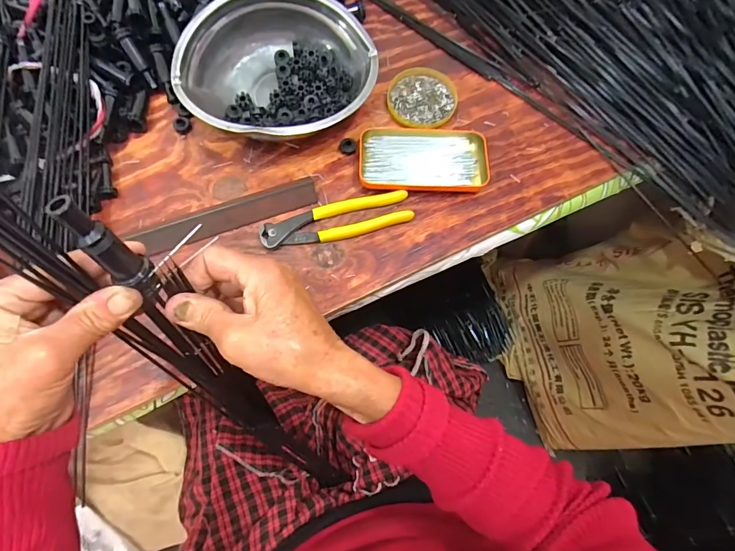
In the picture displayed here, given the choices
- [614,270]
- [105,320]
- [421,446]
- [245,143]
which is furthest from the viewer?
[614,270]

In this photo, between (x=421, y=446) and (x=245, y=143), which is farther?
(x=245, y=143)

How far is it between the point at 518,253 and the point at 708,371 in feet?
2.07

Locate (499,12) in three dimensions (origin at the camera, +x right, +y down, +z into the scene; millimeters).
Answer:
(171, -345, 550)

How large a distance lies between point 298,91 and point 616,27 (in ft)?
1.30

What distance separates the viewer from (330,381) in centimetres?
25.3

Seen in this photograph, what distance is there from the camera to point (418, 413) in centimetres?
26.6

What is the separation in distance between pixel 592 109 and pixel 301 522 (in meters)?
0.61

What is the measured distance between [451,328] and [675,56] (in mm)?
702

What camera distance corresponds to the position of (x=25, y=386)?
0.20 m

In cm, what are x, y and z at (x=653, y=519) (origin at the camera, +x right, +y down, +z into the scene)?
(70.0, 60.0, 105.5)

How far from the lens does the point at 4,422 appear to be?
20.3cm

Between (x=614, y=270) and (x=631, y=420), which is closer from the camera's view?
(x=631, y=420)

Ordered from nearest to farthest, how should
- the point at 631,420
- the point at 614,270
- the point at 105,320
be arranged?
1. the point at 105,320
2. the point at 631,420
3. the point at 614,270

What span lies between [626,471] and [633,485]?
34mm

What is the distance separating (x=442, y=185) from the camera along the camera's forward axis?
1.559ft

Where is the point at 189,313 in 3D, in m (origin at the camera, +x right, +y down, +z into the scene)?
(-0.117, 0.025, 0.263)

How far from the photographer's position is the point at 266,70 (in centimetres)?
51.0

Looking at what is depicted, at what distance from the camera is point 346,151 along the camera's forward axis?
484 millimetres

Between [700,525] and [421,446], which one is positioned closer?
[421,446]

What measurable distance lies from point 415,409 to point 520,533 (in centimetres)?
11.0

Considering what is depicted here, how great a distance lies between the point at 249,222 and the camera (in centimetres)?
44.7

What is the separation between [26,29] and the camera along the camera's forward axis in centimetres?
46.7
